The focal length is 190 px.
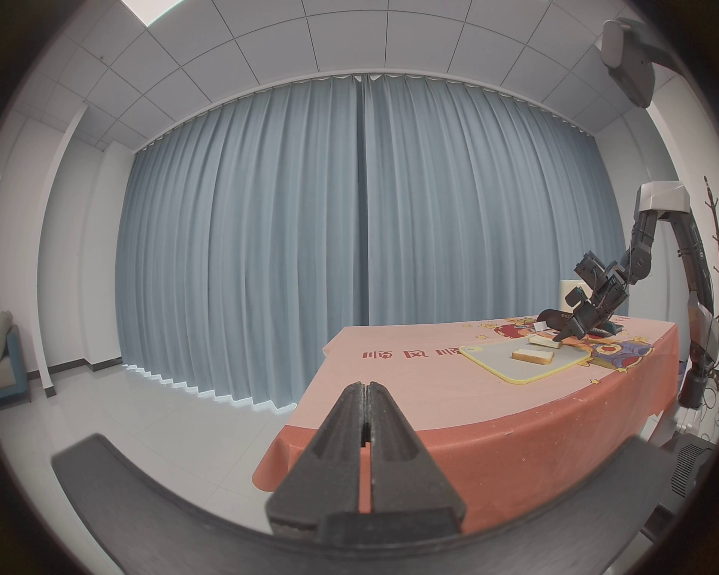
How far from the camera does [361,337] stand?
1.873 ft

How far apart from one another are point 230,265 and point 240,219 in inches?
13.73

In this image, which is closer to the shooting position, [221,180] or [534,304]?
[534,304]

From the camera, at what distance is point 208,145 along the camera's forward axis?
4.173 feet

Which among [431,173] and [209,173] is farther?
[209,173]

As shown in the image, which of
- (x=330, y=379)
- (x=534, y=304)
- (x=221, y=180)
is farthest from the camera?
(x=221, y=180)

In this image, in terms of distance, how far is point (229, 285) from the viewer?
4.173 ft

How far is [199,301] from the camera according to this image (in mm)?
1283

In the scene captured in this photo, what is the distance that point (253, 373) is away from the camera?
1.28 metres

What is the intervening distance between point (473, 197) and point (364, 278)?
96.3cm

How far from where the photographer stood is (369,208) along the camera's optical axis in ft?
3.88

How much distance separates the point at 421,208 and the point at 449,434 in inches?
50.45

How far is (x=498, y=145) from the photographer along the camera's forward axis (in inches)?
45.07

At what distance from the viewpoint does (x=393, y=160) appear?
119.8 centimetres

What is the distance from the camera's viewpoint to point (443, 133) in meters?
1.19

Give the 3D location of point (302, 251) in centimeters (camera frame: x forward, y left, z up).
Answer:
(124.7, 37.8, 23.4)

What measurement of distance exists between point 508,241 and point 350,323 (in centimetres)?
123.3

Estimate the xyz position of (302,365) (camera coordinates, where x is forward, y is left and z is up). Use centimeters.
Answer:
(124.4, 39.4, -54.9)

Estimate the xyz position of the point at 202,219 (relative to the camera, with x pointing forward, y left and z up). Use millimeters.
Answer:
(1279, 1301, 555)

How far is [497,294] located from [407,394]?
1291 millimetres

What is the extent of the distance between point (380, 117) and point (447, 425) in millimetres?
1822

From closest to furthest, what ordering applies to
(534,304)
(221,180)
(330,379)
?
1. (330,379)
2. (534,304)
3. (221,180)
